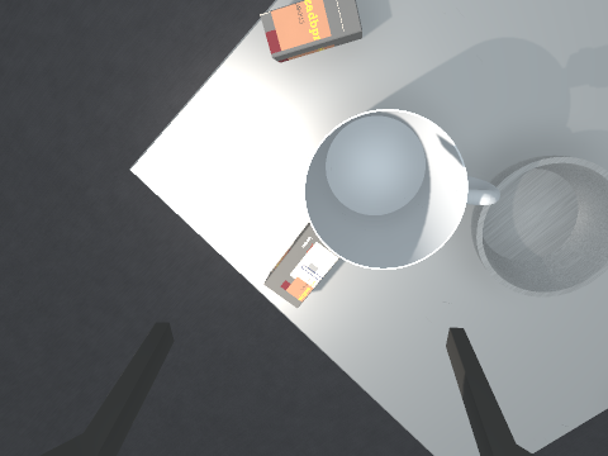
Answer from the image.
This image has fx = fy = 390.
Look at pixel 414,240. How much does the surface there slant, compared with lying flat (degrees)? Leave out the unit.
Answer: 89
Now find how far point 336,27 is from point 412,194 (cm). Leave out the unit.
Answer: 15
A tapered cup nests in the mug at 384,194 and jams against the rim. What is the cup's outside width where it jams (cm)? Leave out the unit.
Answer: 10
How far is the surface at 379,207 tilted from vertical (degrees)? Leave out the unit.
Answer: 89
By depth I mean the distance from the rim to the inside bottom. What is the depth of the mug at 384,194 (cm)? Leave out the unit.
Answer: 12
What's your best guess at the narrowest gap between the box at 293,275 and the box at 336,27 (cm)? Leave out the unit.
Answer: 14
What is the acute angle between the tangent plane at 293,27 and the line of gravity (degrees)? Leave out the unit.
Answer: 90
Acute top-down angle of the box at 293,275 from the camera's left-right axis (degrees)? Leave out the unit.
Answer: 54
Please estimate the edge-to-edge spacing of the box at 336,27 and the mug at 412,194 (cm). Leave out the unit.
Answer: 6
